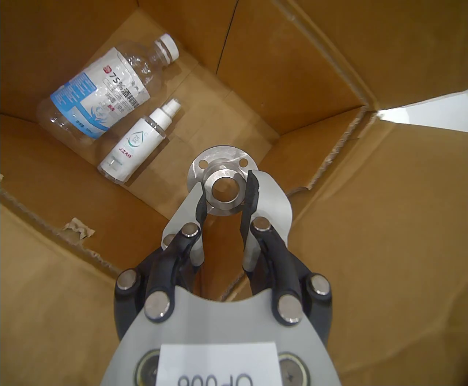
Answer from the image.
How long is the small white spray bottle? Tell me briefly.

Looks like 5.6 inches.

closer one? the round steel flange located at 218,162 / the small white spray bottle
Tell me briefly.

Pretty sure it's the round steel flange.

